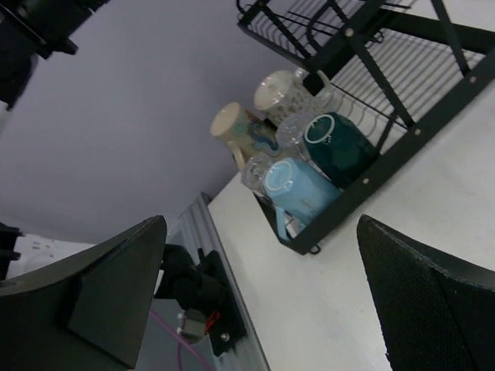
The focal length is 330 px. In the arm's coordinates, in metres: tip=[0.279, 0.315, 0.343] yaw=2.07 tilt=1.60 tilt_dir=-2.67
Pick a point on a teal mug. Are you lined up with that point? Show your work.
Teal mug: pixel (338, 148)
Where the gripper would land, going straight down: (467, 354)
Error right in the picture ≈ -0.037 m
Error up in the picture ≈ 0.230 m
Picture right, in the arm's axes = (cos(yaw), sin(yaw)) = (cos(2.07), sin(2.07)) = (-0.479, 0.878)
Picture up, in the arm's axes = (-sin(yaw), cos(yaw)) = (-0.878, -0.479)
Move = error right · picture right + error up · picture up = -0.037 · (-0.479, 0.878) + 0.230 · (-0.878, -0.479) = (-0.184, -0.143) m
Target = tip + move = (0.279, 0.315) + (-0.184, -0.143) = (0.095, 0.172) m
Distance to move = √((-0.184)² + (-0.143)²) = 0.233 m
Lined up (within 0.02 m)? 0.233 ≥ 0.02, so no
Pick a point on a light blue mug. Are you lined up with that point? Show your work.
Light blue mug: pixel (300, 193)
Where the gripper would land, going straight down: (467, 354)
Error right in the picture ≈ -0.105 m
Error up in the picture ≈ 0.192 m
Picture right, in the arm's axes = (cos(yaw), sin(yaw)) = (cos(2.07), sin(2.07)) = (-0.479, 0.878)
Picture up, in the arm's axes = (-sin(yaw), cos(yaw)) = (-0.878, -0.479)
Move = error right · picture right + error up · picture up = -0.105 · (-0.479, 0.878) + 0.192 · (-0.878, -0.479) = (-0.118, -0.184) m
Target = tip + move = (0.279, 0.315) + (-0.118, -0.184) = (0.161, 0.131) m
Distance to move = √((-0.118)² + (-0.184)²) = 0.219 m
Lined up (within 0.02 m)? 0.219 ≥ 0.02, so no
